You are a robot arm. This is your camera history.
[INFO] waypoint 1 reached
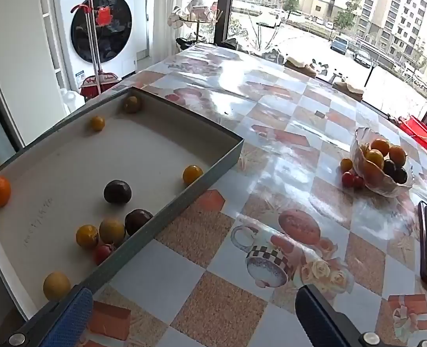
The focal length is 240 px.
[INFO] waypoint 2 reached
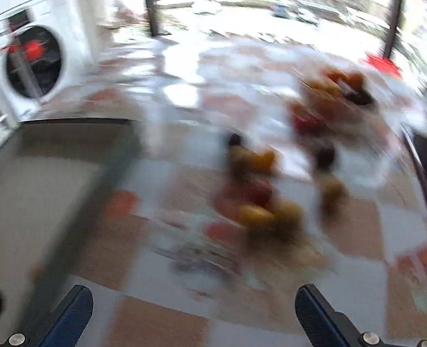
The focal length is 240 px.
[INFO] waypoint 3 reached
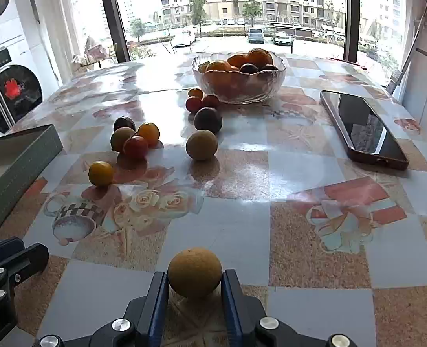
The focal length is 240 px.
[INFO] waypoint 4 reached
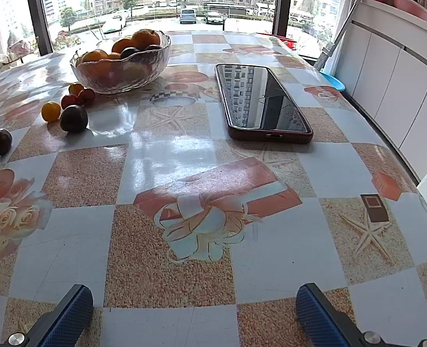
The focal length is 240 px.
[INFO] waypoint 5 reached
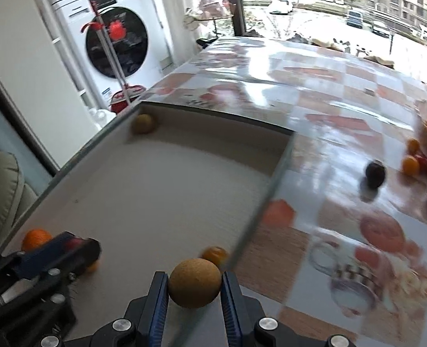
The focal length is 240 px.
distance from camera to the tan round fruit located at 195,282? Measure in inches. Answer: 3.9
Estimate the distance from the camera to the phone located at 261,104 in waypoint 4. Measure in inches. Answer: 8.9
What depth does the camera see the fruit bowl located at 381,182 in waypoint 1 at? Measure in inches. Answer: 11.4
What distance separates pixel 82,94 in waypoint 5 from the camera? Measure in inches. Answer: 47.2
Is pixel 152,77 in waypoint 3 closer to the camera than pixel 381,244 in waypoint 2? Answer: nope
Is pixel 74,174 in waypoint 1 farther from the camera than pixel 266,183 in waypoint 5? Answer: yep
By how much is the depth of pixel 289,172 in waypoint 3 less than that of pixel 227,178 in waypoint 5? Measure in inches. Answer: 1.9
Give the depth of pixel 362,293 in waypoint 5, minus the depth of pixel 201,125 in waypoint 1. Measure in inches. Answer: -6.2
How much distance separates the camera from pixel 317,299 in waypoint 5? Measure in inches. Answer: 5.9
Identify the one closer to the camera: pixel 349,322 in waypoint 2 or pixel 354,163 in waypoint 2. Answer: pixel 349,322 in waypoint 2
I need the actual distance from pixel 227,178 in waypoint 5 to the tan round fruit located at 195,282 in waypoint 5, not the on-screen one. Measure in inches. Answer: 5.8
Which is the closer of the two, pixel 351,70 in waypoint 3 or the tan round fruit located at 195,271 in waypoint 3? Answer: tan round fruit located at 195,271 in waypoint 3
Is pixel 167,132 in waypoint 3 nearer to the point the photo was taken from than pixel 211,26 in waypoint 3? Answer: yep
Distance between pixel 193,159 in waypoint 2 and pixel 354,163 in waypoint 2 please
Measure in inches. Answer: 6.7
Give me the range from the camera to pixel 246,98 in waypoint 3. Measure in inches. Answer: 11.4
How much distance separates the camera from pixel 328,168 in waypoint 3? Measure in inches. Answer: 7.6
